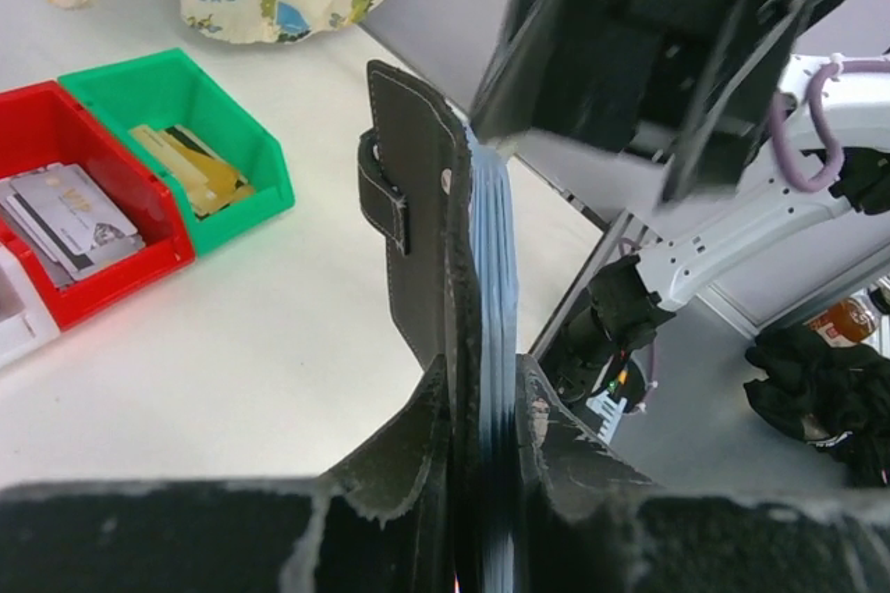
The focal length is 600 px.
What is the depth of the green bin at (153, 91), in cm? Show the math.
Physical size ~ 18.1 cm
Edges: (128, 62), (258, 223)
Apparent size = sqrt((258 - 128)**2 + (223 - 62)**2) = 207 px
Depth = focal length * physical size / apparent size = 600 * 18.1 / 207 = 52.5 cm
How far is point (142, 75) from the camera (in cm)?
55.3
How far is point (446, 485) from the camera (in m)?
0.072
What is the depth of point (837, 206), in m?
0.520
